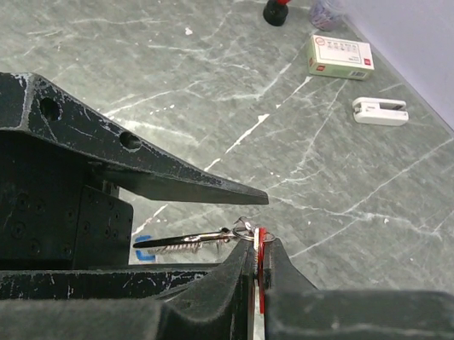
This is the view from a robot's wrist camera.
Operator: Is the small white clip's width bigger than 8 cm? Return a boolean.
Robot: False
